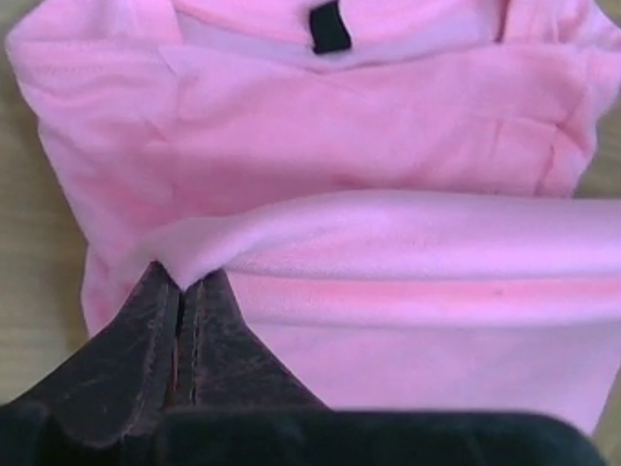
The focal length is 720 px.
[request] Looking at this photo, is pixel [103, 415] or pixel [331, 145] farther from where the picture was taken? Answer in JSON.
[reply] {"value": "pixel [331, 145]"}
[request] What is the depth value of pixel [505, 55] (inches)? Answer in JSON.
[reply] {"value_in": 12.1}
[request] Estimate the camera's range to pixel [598, 390]. Measure in inches. Answer in JSON.
[reply] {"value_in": 14.7}
